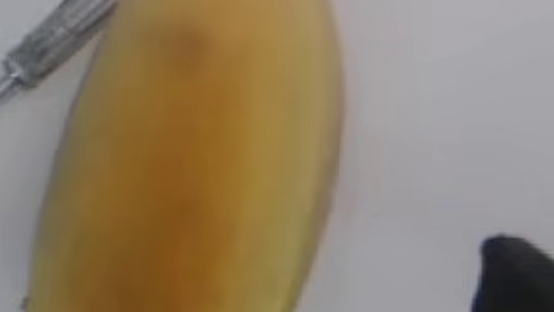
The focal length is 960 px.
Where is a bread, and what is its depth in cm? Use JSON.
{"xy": [182, 186], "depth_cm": 18.2}
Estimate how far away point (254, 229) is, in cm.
18.4
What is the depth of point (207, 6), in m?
0.184
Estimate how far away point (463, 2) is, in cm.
23.8
